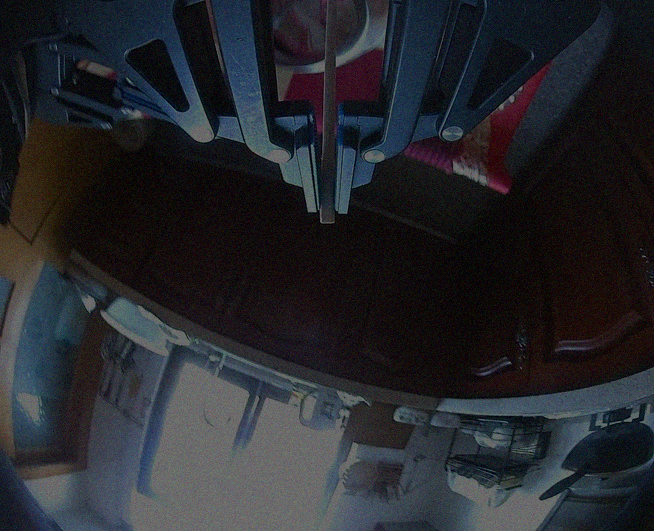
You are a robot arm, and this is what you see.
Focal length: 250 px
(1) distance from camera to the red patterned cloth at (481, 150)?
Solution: About 235 millimetres.
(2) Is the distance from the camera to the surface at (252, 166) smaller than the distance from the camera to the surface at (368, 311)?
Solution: No.
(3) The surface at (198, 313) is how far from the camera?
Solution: About 750 millimetres.
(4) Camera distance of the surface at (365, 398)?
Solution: About 720 millimetres.
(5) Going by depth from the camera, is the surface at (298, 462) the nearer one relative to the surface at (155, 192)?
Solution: No.
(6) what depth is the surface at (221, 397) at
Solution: About 1137 millimetres.
